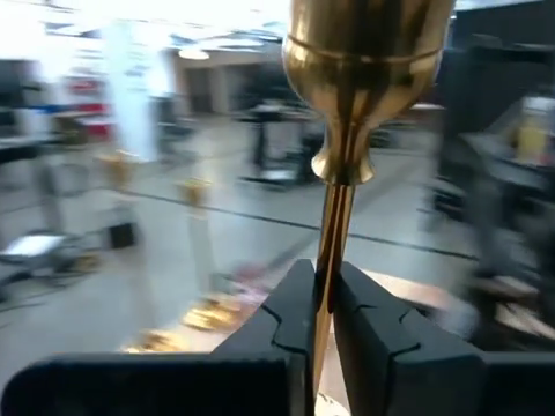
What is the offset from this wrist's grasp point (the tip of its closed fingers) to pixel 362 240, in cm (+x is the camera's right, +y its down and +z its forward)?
(66.1, 24.2, 284.1)

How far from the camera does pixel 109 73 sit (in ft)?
13.75

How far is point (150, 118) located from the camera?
462.2 cm

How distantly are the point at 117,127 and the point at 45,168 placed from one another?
63.27 inches

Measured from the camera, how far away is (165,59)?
4586 mm

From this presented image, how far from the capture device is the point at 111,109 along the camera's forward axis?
4.34 m

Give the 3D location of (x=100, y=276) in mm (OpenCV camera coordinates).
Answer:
(-1242, 483, 2650)

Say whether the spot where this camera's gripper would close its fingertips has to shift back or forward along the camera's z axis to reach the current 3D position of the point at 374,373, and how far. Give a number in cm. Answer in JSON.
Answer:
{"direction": "back", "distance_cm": 4.2}

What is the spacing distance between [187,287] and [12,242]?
1725 millimetres

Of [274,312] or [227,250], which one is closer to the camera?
[274,312]

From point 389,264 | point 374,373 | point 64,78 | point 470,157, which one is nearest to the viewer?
point 374,373

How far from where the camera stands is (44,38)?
3653 mm

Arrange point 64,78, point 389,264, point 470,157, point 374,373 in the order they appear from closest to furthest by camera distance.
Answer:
point 374,373 < point 470,157 < point 389,264 < point 64,78

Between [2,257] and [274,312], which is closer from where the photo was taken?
[274,312]

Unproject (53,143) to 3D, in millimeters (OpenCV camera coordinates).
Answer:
(-1662, -476, 2825)

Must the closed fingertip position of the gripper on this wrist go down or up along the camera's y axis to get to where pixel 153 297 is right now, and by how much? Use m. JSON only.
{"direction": "down", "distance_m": 0.545}

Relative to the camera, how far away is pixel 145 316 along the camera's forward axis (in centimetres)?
219.0

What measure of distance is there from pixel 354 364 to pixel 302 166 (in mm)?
4266

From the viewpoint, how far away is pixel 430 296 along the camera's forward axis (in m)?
0.78

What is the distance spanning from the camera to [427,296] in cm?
78.3

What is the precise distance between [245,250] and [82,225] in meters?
1.56

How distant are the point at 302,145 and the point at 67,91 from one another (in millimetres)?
2533

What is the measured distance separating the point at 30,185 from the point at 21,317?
3.07m

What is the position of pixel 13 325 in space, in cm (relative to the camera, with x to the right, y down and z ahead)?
(-150.5, 67.0, 215.8)

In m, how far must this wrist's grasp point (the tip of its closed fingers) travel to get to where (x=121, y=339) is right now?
2.18

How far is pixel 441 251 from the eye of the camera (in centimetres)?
269.6

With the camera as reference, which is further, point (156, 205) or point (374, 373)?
point (156, 205)
